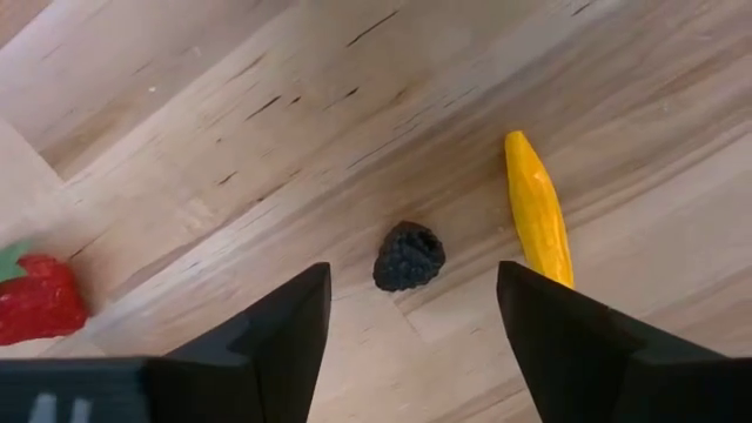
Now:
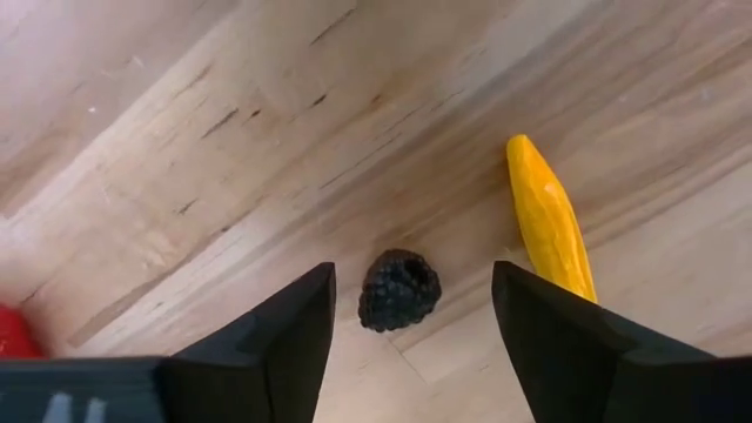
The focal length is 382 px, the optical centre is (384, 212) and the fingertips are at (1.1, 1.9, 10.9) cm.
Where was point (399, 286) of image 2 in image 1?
[412, 251]
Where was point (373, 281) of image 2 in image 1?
[389, 246]
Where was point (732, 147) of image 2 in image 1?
[686, 150]
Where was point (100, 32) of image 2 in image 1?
[166, 23]
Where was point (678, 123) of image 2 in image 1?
[643, 129]
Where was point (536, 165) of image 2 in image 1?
[528, 157]
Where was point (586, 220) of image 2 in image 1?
[569, 204]
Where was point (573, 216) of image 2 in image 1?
[557, 201]
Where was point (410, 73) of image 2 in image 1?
[429, 75]
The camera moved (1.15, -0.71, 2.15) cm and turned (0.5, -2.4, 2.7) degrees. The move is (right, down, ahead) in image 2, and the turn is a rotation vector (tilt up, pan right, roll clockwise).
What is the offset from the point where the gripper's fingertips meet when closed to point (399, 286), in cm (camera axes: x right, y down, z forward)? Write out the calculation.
Match in image 1: (412, 251)
Lens distortion: small
Corrected for the turn = (412, 251) rotated by (-0.5, 2.4, -2.7) degrees = (430, 253)
Parallax in y = 253 - 286 = -33 px
Pixels from centre = 253 - 212 = 41 px
Depth = (focal length * move down - pixels from centre * move ahead) / parallax = (382 * (-0.71) - 41 * 2.15) / (-33) = (-271.22 - 88.15) / (-33) = -359.37 / (-33) = 10.9 cm
Right of the camera = (x - centre x) * depth / focal length = (399 - 384) * 10.9 / 382 = 0.4 cm
Down from the camera = (y - centre y) * depth / focal length = (286 - 212) * 10.9 / 382 = 2.1 cm
From the fingertips = (right, down, depth) - fingertips = (0.4, 2.1, 10.9) - (1.1, 1.9, 10.9) = (-0.7, 0.2, 0.0) cm
Between the fingers? yes
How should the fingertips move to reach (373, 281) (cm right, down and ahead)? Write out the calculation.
Match in image 1: (389, 246)
Lens distortion: small
Corrected for the turn = (389, 246) rotated by (-0.5, 2.4, -2.7) degrees = (407, 249)
Parallax in x = 407 - 373 = 34 px
Pixels from centre = 407 - 384 = 23 px
Depth = (focal length * move right - pixels from centre * move ahead) / parallax = (382 * 1.15 - 23 * 2.15) / 34 = (439.3 - 49.45) / 34 = 389.85 / 34 = 11.5 cm
Right of the camera = (x - centre x) * depth / focal length = (373 - 384) * 11.5 / 382 = -0.3 cm
Down from the camera = (y - centre y) * depth / focal length = (281 - 212) * 11.5 / 382 = 2.1 cm
From the fingertips = (right, down, depth) - fingertips = (-0.3, 2.1, 11.5) - (1.1, 1.9, 10.9) = (-1.4, 0.2, 0.6) cm
Between the fingers? yes
